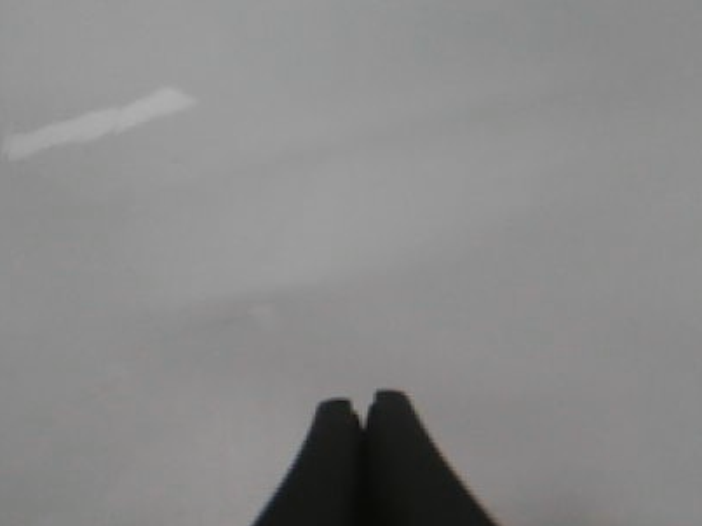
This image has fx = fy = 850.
Question: What distance is the spot at (x=115, y=443) from the camera at?
Answer: Depth: 24.7 centimetres.

Question: Tell me the distance between the spot at (x=115, y=443) and the spot at (x=122, y=342).
Answer: Best guess: 3.2 centimetres.

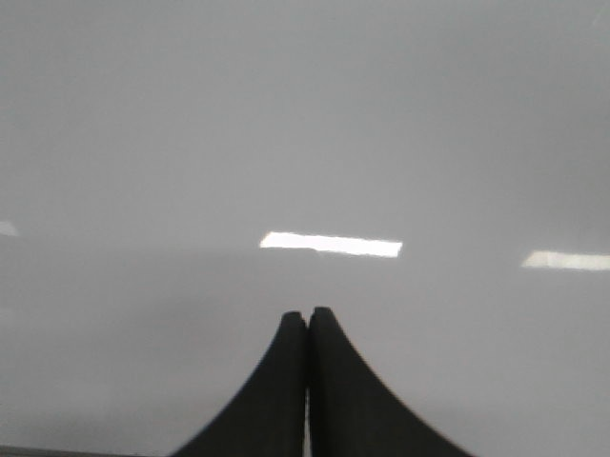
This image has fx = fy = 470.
Question: What distance is the spot at (x=208, y=393) from the camera at?
Answer: Depth: 19.8 centimetres.

Question: Tell me the distance between the spot at (x=457, y=136) and the spot at (x=464, y=128).
Answer: Best guess: 0.6 centimetres.

